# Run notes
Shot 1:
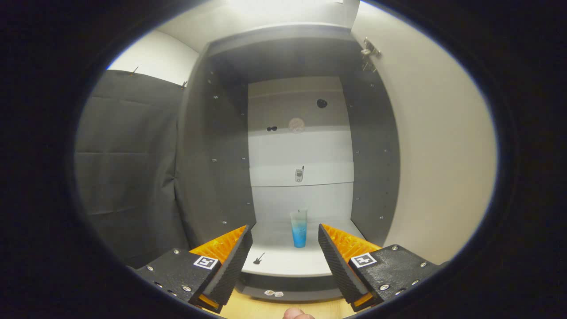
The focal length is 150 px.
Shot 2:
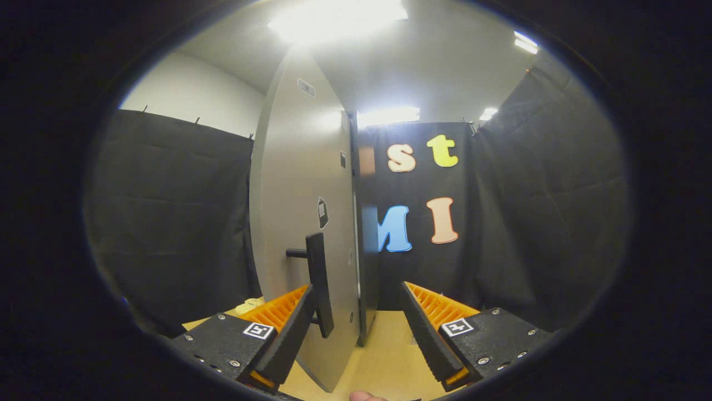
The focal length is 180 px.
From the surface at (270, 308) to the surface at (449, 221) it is 1.017 m.
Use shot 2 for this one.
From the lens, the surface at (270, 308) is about 0.093 m away.
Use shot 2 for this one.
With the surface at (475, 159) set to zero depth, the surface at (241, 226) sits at 0.210 m.
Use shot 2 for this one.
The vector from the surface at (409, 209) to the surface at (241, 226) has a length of 1.192 m.
